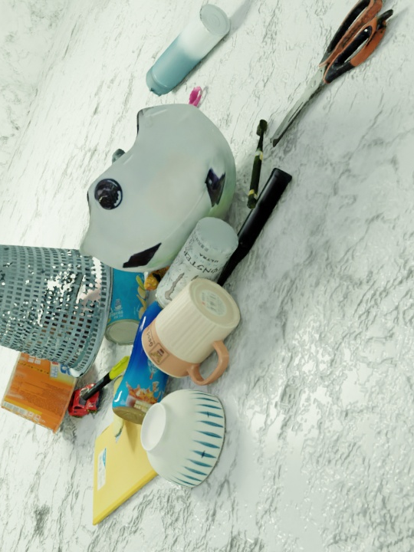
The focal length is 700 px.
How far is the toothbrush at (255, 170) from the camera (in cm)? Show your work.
Opposite edges: (263, 119), (251, 209)
True size across the view ≈ 11.9 cm
Apparent size = √((263 − 251)² + (209 − 119)²) = 91 px
Distance = focal length × true size ÷ apparent size = 700 × 11.9 ÷ 91 = 91.5 cm
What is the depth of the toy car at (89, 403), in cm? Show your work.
Opposite edges: (85, 385), (85, 415)
True size across the view ≈ 5.2 cm
Apparent size = 415 − 385 = 30 px
Distance = focal length × true size ÷ apparent size = 700 × 5.2 ÷ 30 = 121.3 cm
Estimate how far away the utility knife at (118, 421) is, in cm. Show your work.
Opposite edges: (118, 378), (117, 440)
True size across the view ≈ 9.4 cm
Apparent size = √((118 − 117)² + (440 − 378)²) = 62 px
Distance = focal length × true size ÷ apparent size = 700 × 9.4 ÷ 62 = 106.1 cm
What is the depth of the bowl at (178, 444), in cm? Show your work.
Opposite edges: (183, 389), (183, 486)
True size across the view ≈ 11.7 cm
Apparent size = 486 − 389 = 97 px
Distance = focal length × true size ÷ apparent size = 700 × 11.7 ÷ 97 = 84.4 cm
